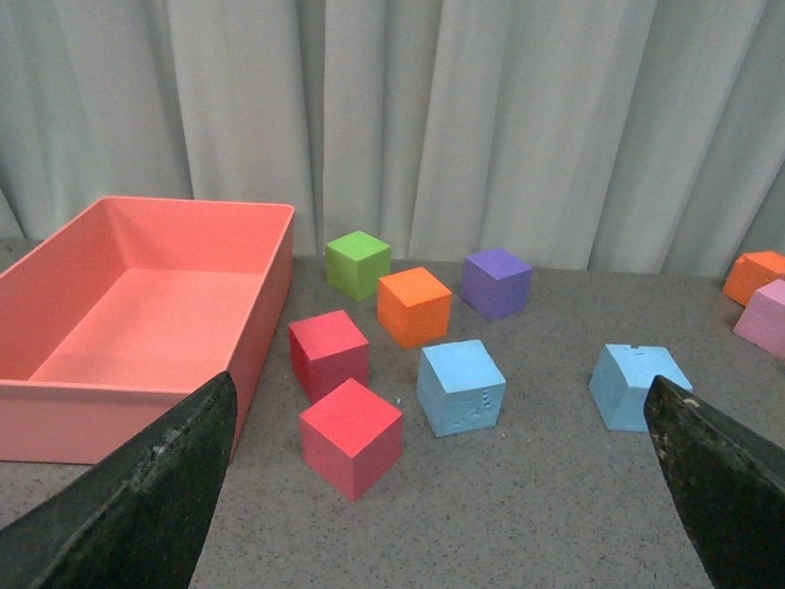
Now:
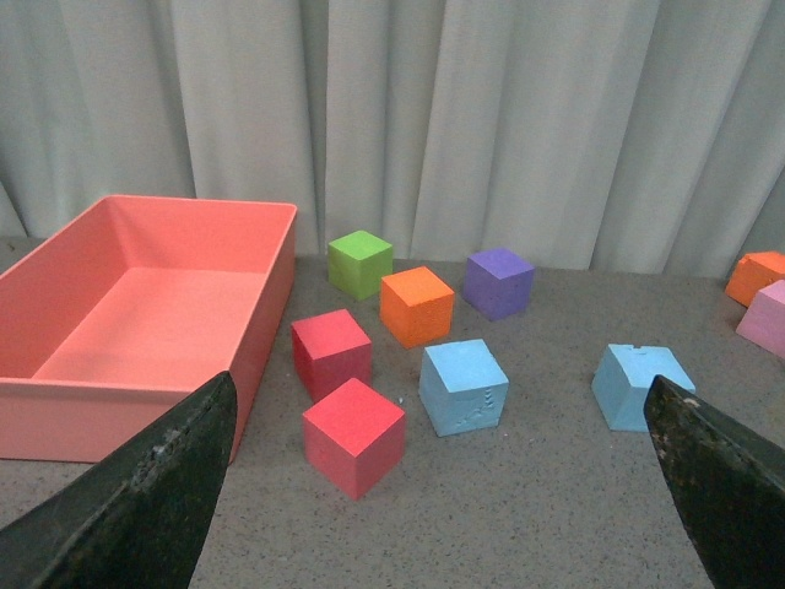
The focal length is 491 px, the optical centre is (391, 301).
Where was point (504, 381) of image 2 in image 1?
[502, 381]
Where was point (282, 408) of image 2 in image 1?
[280, 409]
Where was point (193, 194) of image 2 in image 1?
[190, 195]
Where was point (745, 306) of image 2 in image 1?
[742, 305]
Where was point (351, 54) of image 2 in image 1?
[348, 55]
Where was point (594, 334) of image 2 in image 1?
[591, 334]
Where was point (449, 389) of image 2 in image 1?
[447, 390]
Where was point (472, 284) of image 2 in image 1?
[470, 284]
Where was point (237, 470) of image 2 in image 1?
[235, 471]
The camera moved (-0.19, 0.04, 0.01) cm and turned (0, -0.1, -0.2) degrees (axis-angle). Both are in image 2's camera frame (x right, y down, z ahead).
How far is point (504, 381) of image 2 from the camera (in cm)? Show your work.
Same point in image 1: (502, 381)
Lens distortion: small
With the camera's turn undone = (502, 381) rotated by (0, 0.1, 0.2) degrees = (503, 381)
Parallax in x = 503 - 504 = -1 px, too small to triangulate
Estimated depth ≈ 43.0 cm
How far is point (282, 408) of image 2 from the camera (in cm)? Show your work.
Same point in image 1: (280, 409)
Lens distortion: small
With the camera's turn undone = (280, 409) rotated by (0, 0.1, 0.2) degrees = (281, 409)
Parallax in x = 281 - 282 = -1 px, too small to triangulate
Estimated depth ≈ 46.7 cm
